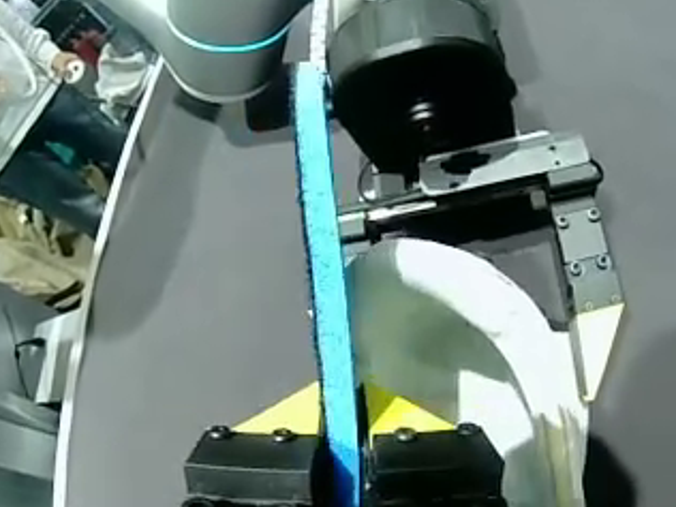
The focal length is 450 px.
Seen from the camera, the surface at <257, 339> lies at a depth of 288 millimeters.
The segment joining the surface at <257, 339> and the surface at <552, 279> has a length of 183 millimeters.
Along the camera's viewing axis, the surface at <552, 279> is 208 millimeters out.
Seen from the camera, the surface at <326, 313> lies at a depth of 99 millimeters.
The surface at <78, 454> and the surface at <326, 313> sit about 373 millimeters from each other.
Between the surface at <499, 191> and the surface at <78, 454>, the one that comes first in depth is the surface at <499, 191>.
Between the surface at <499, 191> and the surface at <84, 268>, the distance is 1501 millimeters.
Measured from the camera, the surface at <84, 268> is 1362 millimeters away.
